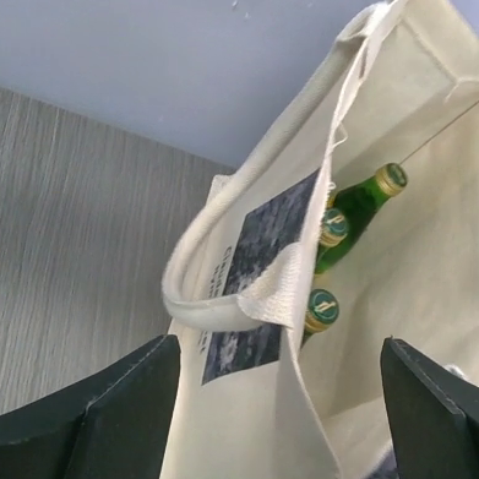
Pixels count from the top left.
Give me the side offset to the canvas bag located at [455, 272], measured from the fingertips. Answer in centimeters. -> 13 centimeters right
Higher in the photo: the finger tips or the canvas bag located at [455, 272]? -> The canvas bag located at [455, 272]
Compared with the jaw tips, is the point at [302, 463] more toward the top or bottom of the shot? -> Bottom
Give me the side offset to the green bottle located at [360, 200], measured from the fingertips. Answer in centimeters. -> 7 centimeters right
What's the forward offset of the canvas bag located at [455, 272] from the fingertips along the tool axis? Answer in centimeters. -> 16 centimeters
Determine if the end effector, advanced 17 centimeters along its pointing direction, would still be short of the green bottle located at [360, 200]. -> Yes
